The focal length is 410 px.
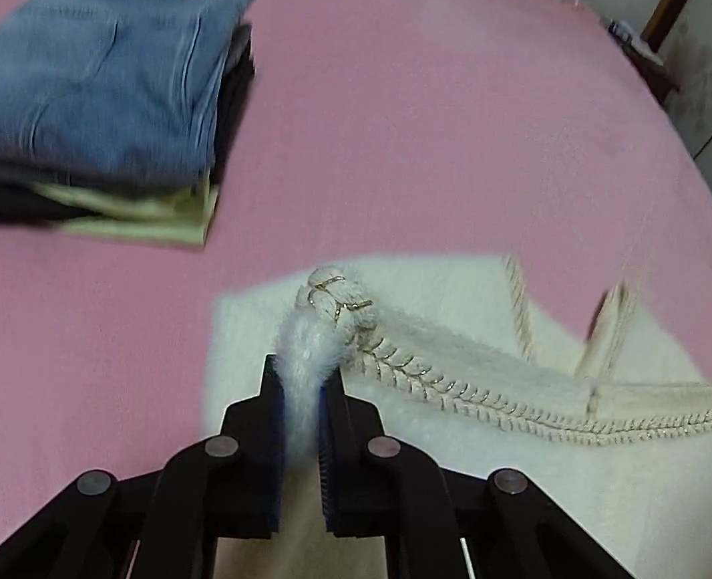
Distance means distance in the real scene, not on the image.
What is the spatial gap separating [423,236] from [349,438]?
288mm

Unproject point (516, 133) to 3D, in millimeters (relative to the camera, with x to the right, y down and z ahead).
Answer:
(214, -195, 478)

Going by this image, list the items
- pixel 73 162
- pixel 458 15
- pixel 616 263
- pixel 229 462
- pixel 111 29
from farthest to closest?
pixel 458 15 > pixel 616 263 > pixel 111 29 > pixel 73 162 > pixel 229 462

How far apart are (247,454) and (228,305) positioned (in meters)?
0.21

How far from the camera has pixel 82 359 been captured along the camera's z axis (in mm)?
228

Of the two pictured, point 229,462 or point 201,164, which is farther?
point 201,164

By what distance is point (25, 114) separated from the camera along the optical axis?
0.659ft

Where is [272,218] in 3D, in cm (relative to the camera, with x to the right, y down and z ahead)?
(-6.7, -5.6, 32.2)

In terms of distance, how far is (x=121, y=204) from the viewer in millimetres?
260

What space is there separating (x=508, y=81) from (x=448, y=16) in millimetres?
206

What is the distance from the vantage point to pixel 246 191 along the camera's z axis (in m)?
0.33

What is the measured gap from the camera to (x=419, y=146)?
0.41 m

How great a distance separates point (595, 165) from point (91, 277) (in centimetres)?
61.9

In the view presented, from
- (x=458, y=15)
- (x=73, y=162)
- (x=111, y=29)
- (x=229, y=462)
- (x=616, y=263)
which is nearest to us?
(x=229, y=462)

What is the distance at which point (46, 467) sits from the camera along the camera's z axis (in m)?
0.19

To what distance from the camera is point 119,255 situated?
10.60 inches

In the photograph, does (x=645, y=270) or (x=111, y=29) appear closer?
(x=111, y=29)

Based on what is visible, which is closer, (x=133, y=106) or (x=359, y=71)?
(x=133, y=106)

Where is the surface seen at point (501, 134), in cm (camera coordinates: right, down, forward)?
(18.8, -18.7, 46.7)

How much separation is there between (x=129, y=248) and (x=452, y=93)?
428 mm

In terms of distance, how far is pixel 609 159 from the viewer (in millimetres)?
529

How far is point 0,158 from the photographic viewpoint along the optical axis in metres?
0.21

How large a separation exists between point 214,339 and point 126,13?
1.060 ft
